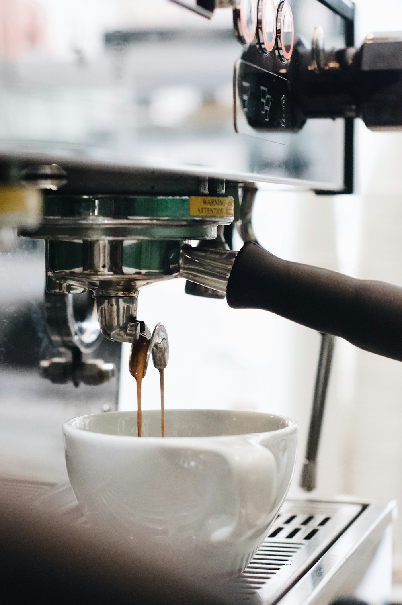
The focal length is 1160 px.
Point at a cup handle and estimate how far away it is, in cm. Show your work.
Location: (249, 491)
Edge pixels: (241, 540), (257, 443)
Size in the image = √((257 - 241)² + (540 - 443)²) = 98 px
True size ≈ 4.3 cm
Depth = focal length · true size / size in the image = 1160 · 4.3 / 98 = 50.9 cm
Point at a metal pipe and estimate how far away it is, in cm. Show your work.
Location: (318, 412)
Edge pixels: (306, 490), (329, 334)
Size in the image = √((329 - 306)² + (490 - 334)²) = 158 px
True size ≈ 9.8 cm
Depth = focal length · true size / size in the image = 1160 · 9.8 / 158 = 71.9 cm
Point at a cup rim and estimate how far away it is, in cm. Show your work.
Location: (97, 435)
Edge pixels: (62, 428), (296, 424)
Size in the image = √((296 - 62)² + (428 - 424)²) = 234 px
True size ≈ 10.7 cm
Depth = focal length · true size / size in the image = 1160 · 10.7 / 234 = 53.0 cm
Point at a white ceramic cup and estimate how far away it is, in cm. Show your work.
Location: (185, 480)
Edge pixels: (66, 464), (286, 491)
Size in the image = √((286 - 66)² + (491 - 464)²) = 222 px
True size ≈ 9.8 cm
Depth = focal length · true size / size in the image = 1160 · 9.8 / 222 = 51.2 cm
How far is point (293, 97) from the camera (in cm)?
57.3
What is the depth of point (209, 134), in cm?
48.1
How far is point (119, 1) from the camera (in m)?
0.430
